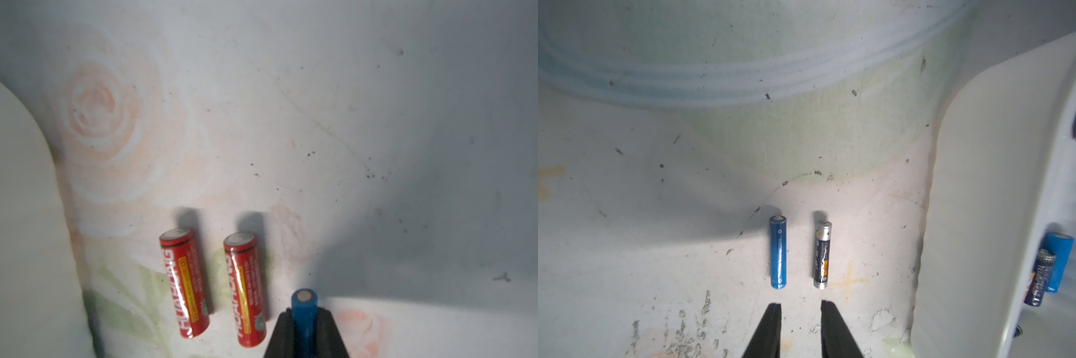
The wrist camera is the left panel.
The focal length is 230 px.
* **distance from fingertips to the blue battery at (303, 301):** 1.2 centimeters
